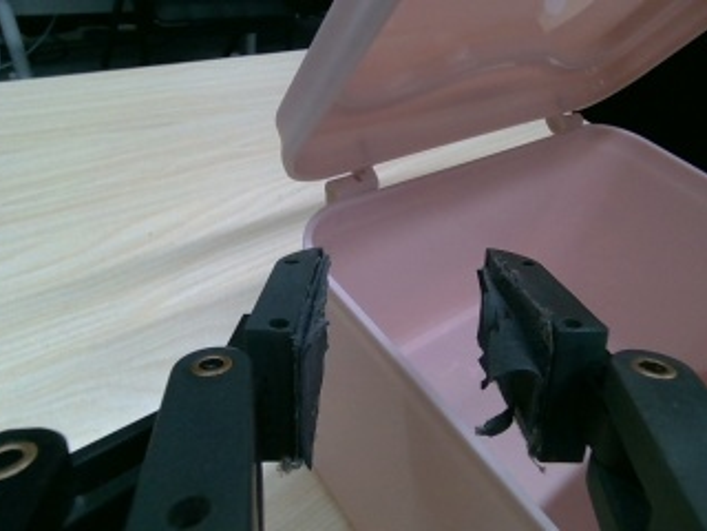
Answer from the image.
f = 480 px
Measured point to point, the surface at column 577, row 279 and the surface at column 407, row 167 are 19.1 cm apart.
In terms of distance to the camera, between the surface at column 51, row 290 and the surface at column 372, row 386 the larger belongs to the surface at column 51, row 290.
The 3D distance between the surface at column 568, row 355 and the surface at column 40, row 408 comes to 24.5 cm.
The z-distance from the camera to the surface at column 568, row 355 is 7.5 cm.
